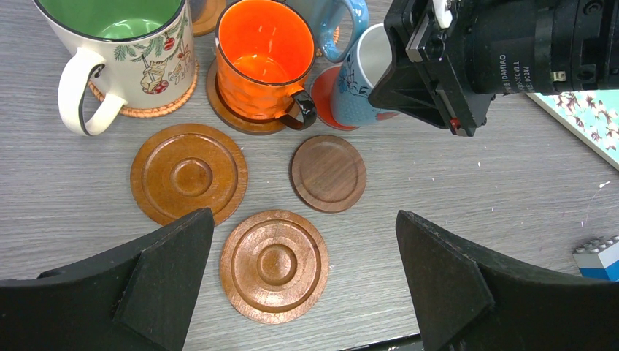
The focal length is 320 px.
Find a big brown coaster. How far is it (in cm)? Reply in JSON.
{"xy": [274, 266], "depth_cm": 31.5}
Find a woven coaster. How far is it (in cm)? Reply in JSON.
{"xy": [128, 111], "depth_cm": 31.0}
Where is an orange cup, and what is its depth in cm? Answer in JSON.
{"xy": [265, 54], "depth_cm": 34.4}
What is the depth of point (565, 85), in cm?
15.3
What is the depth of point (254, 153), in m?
0.342
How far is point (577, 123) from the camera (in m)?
0.492
